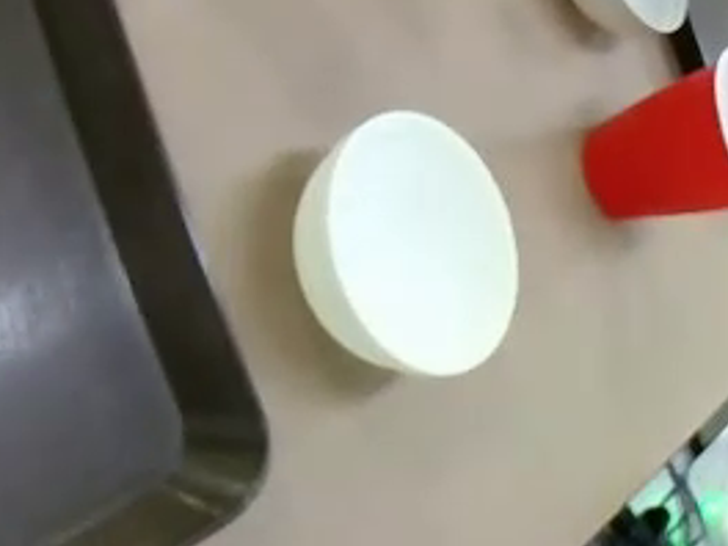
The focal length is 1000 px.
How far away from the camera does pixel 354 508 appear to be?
1.378 ft

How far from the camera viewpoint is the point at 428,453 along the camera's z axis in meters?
0.46

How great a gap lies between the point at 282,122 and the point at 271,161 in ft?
0.07

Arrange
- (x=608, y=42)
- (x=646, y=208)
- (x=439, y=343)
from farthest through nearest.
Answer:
(x=608, y=42), (x=646, y=208), (x=439, y=343)

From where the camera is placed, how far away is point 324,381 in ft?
1.39

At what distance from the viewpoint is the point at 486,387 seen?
49.5 cm

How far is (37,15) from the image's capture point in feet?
1.17

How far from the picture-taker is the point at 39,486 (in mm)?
322

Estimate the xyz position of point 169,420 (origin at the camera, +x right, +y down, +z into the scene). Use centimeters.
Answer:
(-7.3, 5.4, 36.5)

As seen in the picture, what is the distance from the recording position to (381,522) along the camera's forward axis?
0.43m

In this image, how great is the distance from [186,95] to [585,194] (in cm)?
28.6

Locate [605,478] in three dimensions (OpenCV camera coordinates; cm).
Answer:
(13.7, 11.8, 55.2)

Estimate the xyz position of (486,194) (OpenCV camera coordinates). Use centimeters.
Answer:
(5.5, -3.5, 44.5)

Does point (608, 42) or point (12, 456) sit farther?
point (608, 42)

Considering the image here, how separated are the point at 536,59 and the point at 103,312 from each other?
339mm

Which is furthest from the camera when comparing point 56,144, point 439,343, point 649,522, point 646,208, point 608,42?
point 649,522

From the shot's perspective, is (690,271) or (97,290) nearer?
(97,290)

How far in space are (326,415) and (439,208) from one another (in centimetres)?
10.0

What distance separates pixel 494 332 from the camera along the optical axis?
430 mm

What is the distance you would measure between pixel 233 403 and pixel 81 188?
0.316ft

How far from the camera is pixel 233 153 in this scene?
41.4 centimetres

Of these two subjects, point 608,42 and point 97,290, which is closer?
point 97,290

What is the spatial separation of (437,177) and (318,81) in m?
0.08
